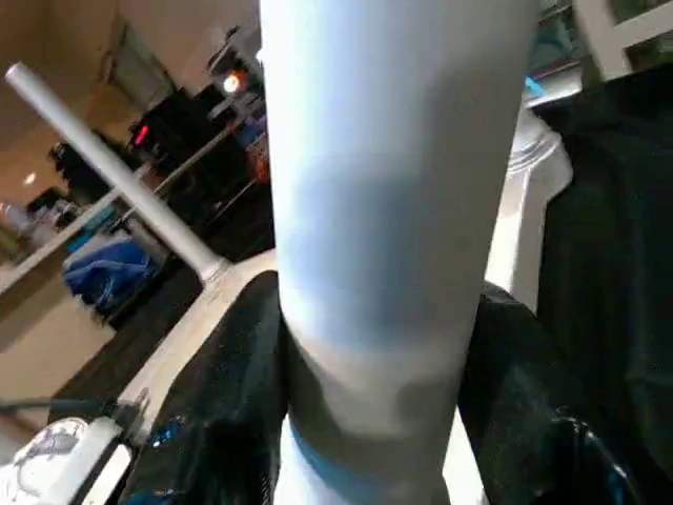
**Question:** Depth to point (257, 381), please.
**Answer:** 5.8 cm

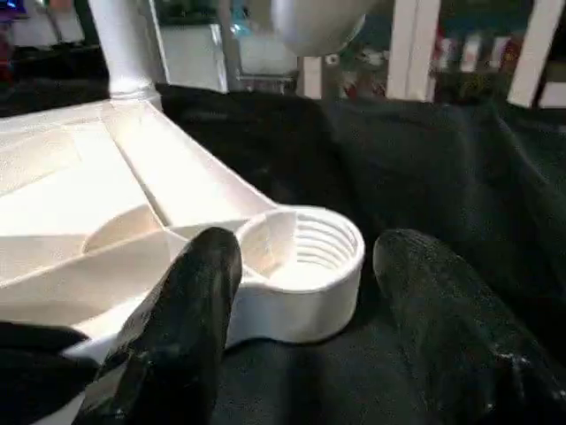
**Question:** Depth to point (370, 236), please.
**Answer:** 26.6 cm

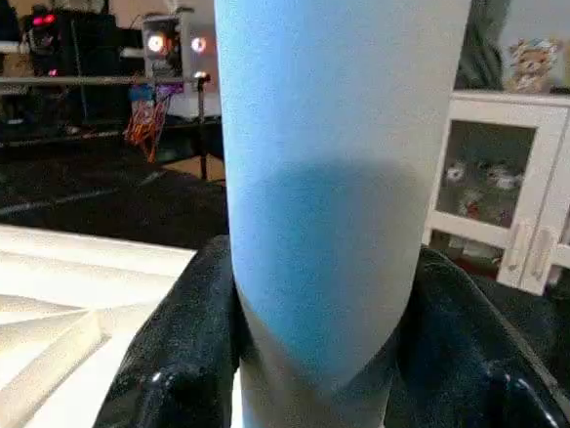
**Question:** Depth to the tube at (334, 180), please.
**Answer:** 6.3 cm

